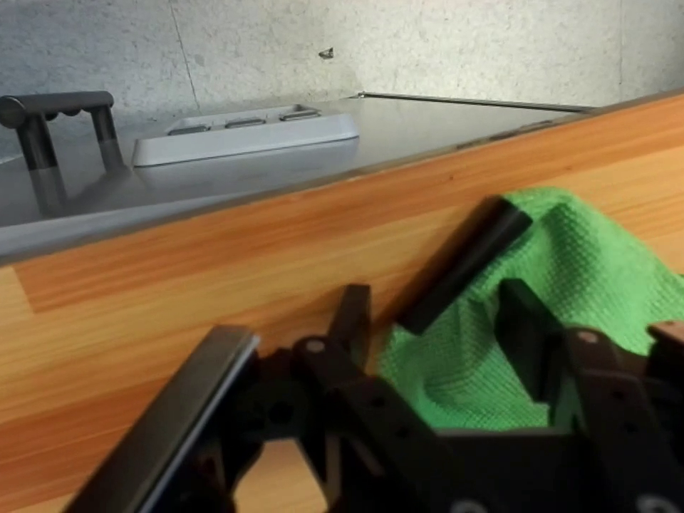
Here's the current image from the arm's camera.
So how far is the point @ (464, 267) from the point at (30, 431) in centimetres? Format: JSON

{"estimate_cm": 14.7}

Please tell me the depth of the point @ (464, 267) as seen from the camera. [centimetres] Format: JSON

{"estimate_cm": 16.5}

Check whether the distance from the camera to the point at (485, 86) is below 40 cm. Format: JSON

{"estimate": false}

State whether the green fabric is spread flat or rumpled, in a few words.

Rumpled, not flat

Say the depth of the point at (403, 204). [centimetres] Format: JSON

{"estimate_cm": 16.6}

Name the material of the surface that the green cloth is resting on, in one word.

Wood

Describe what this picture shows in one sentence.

A black robotic gripper reaches over a wood-grain surface towards a green cloth and a short black bar-shaped object, with a grey surface carrying a dark handle and a pale fixture beyond.

